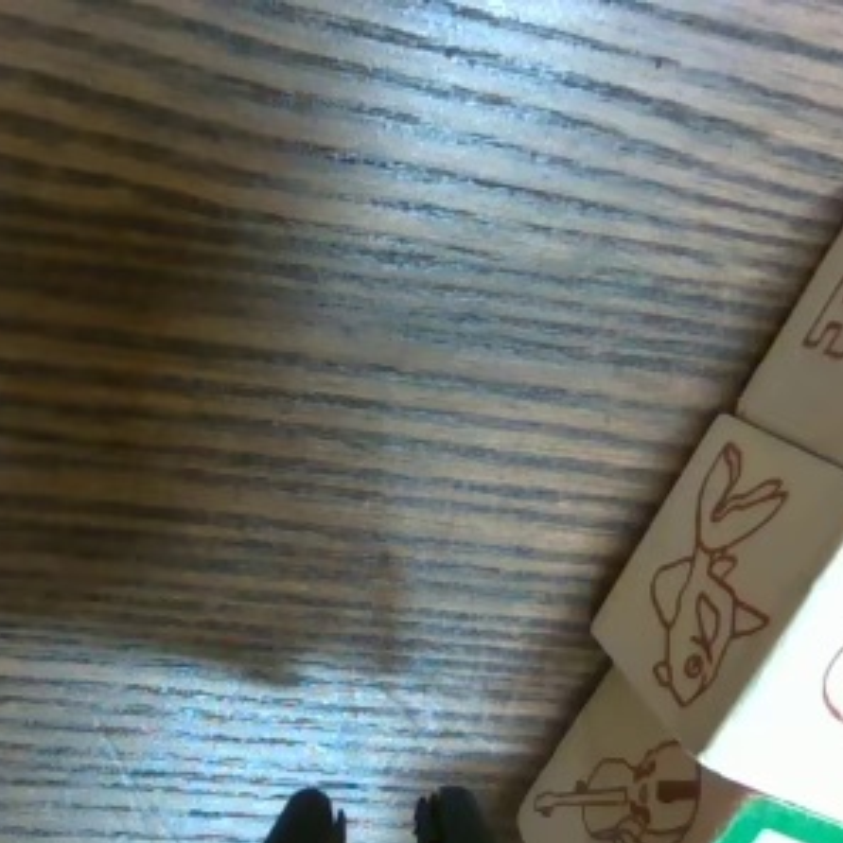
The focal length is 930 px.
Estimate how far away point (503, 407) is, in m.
0.103
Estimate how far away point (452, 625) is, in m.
0.112
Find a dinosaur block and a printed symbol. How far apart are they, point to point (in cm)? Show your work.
Dinosaur block: pixel (833, 640), depth ≈ 8.4 cm
Printed symbol: pixel (708, 620), depth ≈ 9.3 cm
Gap across the image ≈ 0.8 cm
Depth gap = 9.3 − 8.4 = 0.9 cm
Distance = √(gap across the image² + depth gap²) = √(0.8² + 0.9²) = 1.2 cm
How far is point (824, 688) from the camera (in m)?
0.085
